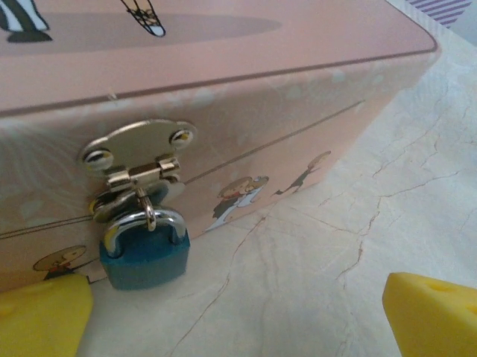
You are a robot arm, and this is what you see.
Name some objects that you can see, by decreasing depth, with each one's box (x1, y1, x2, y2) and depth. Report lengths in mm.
blue padlock: [100, 208, 190, 290]; 85 mm
pink box: [0, 0, 440, 290]; 71 mm

